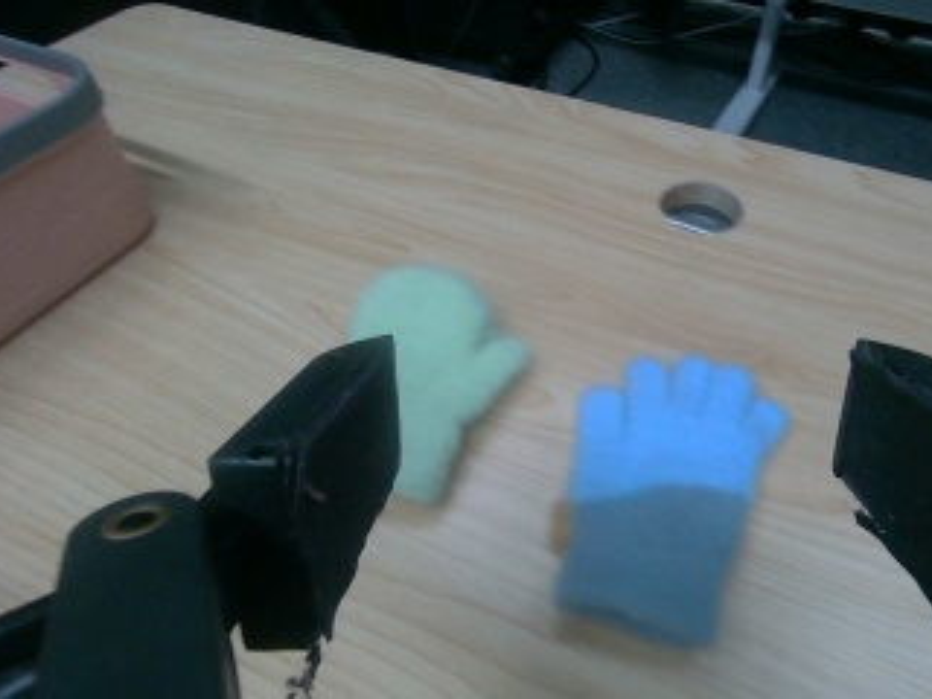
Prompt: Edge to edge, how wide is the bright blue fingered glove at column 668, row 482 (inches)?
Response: ~2.7 inches

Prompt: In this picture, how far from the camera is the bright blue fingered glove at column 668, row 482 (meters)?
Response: ~0.249 meters

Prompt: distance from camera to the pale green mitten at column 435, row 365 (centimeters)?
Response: ~27.5 centimeters

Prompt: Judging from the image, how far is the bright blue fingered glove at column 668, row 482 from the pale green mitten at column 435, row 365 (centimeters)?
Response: ~11.0 centimeters

